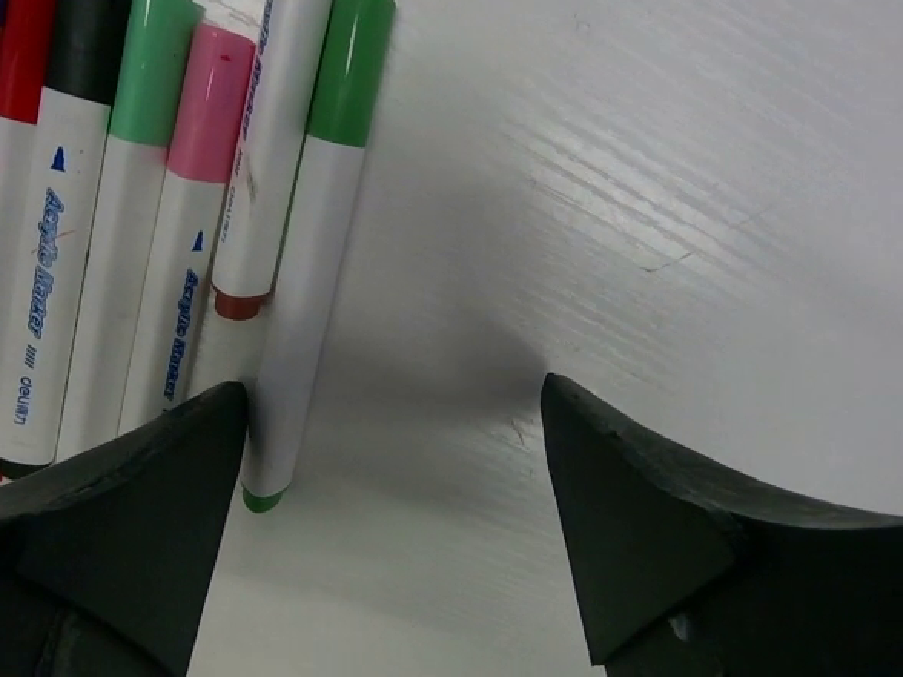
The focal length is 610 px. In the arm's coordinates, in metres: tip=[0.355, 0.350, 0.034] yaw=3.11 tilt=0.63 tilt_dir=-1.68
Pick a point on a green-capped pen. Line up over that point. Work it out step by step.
Green-capped pen: pixel (307, 247)
Going straight down, the gripper lands at: (392, 385)
Offset right in the picture ≈ -0.019 m
Offset up in the picture ≈ 0.036 m
Picture right, in the arm's axes = (cos(yaw), sin(yaw)) = (cos(3.11), sin(3.11)) = (-1.000, 0.032)
Picture up, in the arm's axes = (-sin(yaw), cos(yaw)) = (-0.032, -1.000)
Move = offset right × picture right + offset up × picture up = -0.019 × (-1.000, 0.032) + 0.036 × (-0.032, -1.000) = (0.018, -0.037) m
New position = tip + move = (0.355, 0.350) + (0.018, -0.037) = (0.373, 0.313) m
Distance to move = √(0.018² + (-0.037)²) = 0.041 m
Lined up to begin with (within 0.02 m)? 0.041 ≥ 0.02, so no
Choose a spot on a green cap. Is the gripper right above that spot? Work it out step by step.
Green cap: pixel (347, 66)
Going straight down, the gripper lands at: (392, 385)
Offset right in the picture ≈ -0.008 m
Offset up in the picture ≈ 0.075 m
Picture right, in the arm's axes = (cos(yaw), sin(yaw)) = (cos(3.11), sin(3.11)) = (-1.000, 0.032)
Picture up, in the arm's axes = (-sin(yaw), cos(yaw)) = (-0.032, -1.000)
Move = offset right × picture right + offset up × picture up = -0.008 × (-1.000, 0.032) + 0.075 × (-0.032, -1.000) = (0.006, -0.075) m
New position = tip + move = (0.355, 0.350) + (0.006, -0.075) = (0.361, 0.275) m
Distance to move = √(0.006² + (-0.075)²) = 0.075 m
Lined up (within 0.02 m)? 0.075 ≥ 0.02, so no
